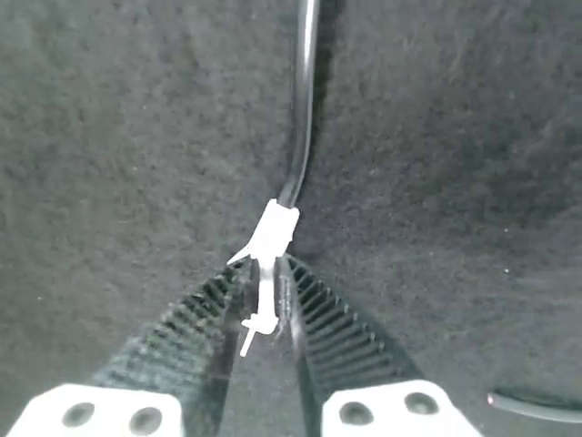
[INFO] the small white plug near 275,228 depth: 118mm
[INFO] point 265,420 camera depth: 164mm
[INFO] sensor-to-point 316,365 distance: 87mm
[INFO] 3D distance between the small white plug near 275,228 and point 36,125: 69mm
